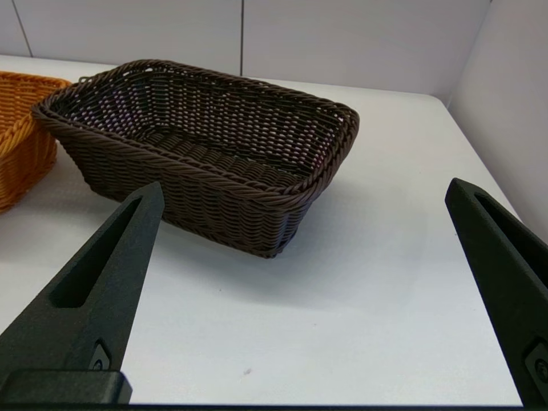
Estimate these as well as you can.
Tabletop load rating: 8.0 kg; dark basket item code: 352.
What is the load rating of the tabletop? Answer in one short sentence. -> The tabletop's load rating is 8.0 kg.
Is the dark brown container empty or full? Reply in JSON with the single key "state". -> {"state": "empty"}
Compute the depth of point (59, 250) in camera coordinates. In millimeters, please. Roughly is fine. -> 340
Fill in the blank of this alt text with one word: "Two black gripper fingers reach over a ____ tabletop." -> white
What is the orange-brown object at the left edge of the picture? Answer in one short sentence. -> It is a woven basket, partly out of view.
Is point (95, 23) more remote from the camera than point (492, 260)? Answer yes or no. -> Yes
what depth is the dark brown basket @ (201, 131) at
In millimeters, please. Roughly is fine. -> 482
